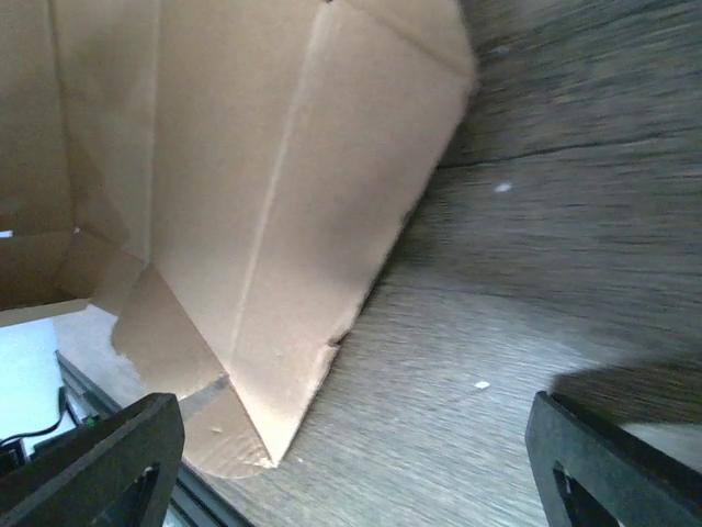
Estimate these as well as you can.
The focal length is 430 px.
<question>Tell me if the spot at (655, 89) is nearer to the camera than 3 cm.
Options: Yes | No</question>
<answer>No</answer>
